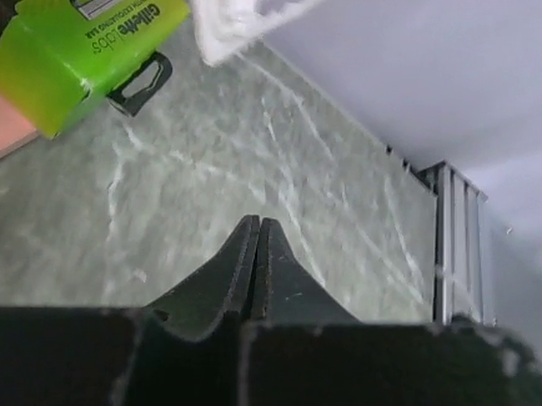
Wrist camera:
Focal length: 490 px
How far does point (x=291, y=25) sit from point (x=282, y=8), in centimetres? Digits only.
34.5
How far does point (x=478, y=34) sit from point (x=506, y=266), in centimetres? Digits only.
30.0
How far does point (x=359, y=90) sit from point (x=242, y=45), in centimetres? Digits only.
40.3
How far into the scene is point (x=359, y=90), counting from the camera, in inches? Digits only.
21.2
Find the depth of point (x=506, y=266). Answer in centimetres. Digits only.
60.7
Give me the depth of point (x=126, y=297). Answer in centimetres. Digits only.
28.7
